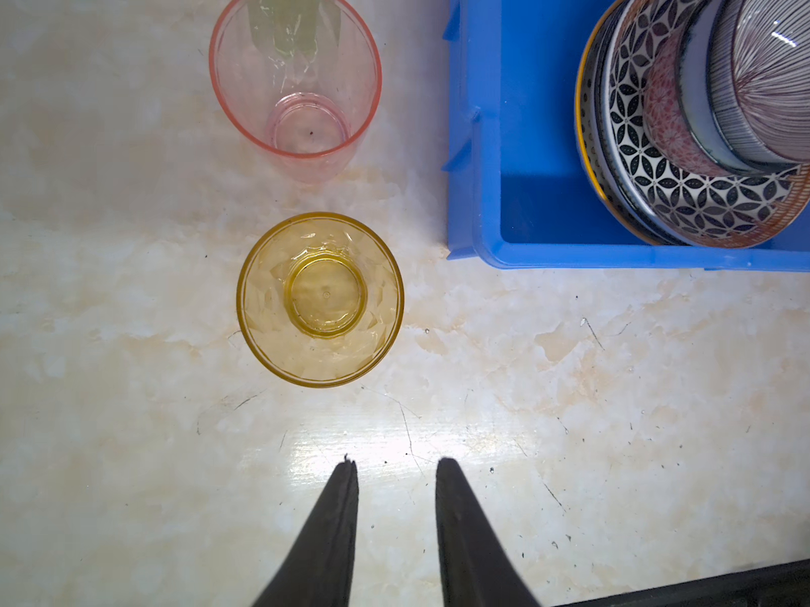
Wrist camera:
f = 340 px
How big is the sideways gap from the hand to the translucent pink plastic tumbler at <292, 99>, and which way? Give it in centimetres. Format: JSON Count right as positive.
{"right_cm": -7.1}
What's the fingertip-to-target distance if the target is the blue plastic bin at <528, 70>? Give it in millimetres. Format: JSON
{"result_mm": 314}
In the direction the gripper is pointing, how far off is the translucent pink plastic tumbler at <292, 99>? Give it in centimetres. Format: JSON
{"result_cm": 22.3}
